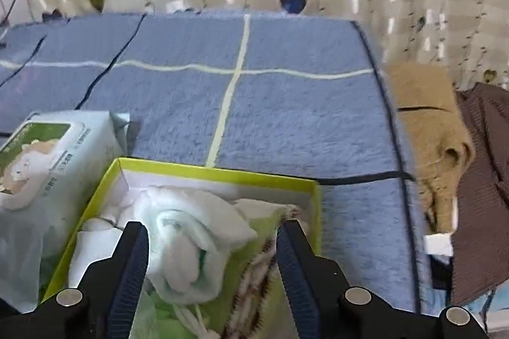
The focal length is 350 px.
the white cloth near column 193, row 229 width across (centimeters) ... 5.7
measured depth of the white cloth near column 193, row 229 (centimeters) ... 17.4
